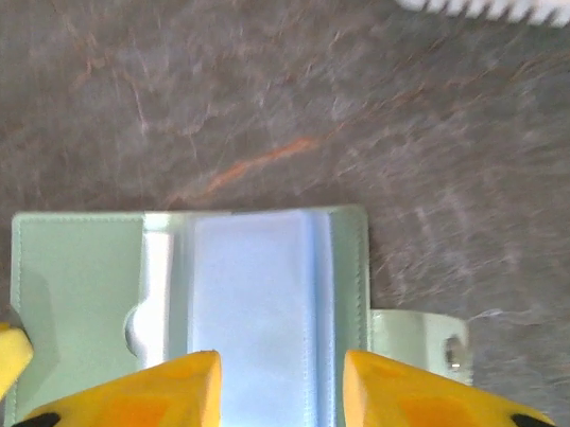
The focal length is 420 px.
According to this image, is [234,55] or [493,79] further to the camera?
[234,55]

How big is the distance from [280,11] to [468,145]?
0.10 m

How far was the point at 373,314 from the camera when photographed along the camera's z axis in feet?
0.54

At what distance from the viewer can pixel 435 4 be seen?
16.5 centimetres

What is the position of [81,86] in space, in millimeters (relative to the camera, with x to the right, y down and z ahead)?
(-111, -69, 224)

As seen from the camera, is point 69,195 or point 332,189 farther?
point 69,195

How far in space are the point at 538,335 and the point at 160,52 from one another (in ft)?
0.68

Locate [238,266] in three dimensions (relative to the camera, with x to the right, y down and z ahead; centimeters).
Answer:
(-1.9, 2.2, 17.1)

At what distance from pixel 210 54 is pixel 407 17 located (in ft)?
0.30

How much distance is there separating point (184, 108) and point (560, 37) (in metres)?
0.16

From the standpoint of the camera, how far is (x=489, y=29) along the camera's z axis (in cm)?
16.2

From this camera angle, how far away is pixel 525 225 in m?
0.15

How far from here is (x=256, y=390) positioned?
0.16 meters

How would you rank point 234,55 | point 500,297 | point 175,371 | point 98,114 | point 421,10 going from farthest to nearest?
point 98,114 → point 234,55 → point 421,10 → point 500,297 → point 175,371

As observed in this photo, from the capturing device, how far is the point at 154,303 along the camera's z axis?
7.17 inches

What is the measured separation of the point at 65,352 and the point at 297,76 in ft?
0.55

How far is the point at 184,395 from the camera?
2.74 inches

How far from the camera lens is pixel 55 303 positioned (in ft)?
0.65

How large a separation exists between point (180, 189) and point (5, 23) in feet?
0.55

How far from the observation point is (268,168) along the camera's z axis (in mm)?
185

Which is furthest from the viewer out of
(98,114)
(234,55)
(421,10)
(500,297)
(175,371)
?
(98,114)

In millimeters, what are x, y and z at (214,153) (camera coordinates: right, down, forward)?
(-33, -28, 194)
